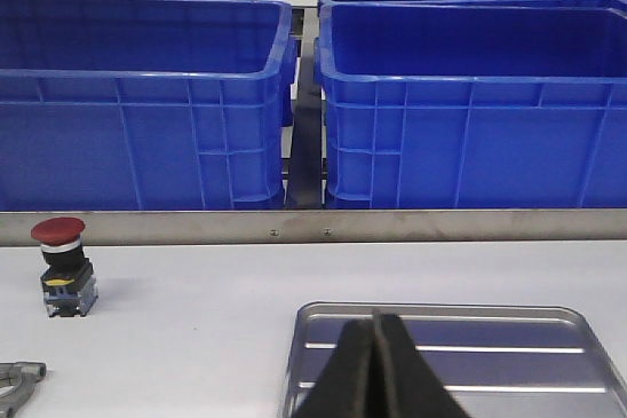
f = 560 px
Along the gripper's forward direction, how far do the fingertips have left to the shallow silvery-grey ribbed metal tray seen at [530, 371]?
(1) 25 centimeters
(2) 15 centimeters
1
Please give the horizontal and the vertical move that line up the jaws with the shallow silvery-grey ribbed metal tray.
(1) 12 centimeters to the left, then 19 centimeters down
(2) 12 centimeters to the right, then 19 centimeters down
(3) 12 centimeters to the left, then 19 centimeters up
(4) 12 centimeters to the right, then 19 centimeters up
2
